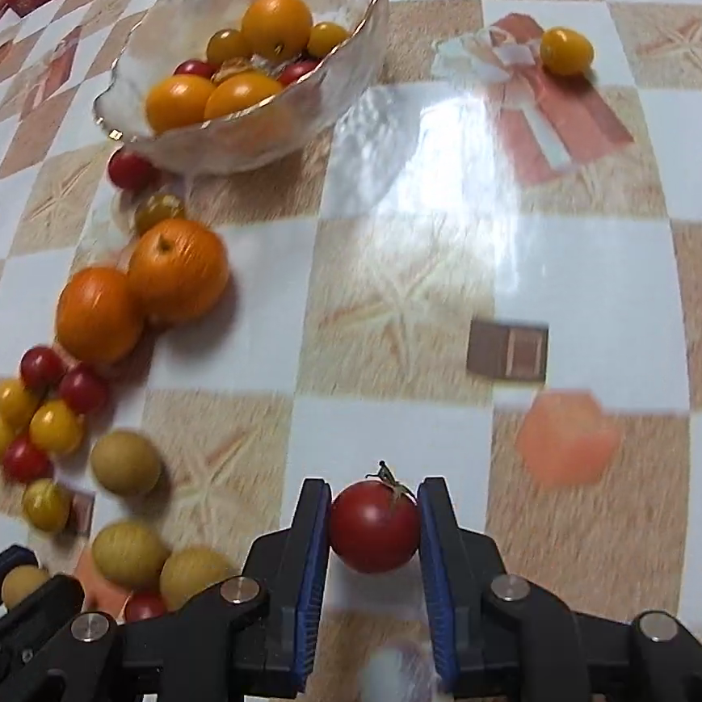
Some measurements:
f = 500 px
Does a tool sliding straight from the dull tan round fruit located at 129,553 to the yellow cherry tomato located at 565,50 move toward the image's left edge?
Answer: no
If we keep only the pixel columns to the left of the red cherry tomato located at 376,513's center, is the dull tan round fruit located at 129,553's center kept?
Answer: yes
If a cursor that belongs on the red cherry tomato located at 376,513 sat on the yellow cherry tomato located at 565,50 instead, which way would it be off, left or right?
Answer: right
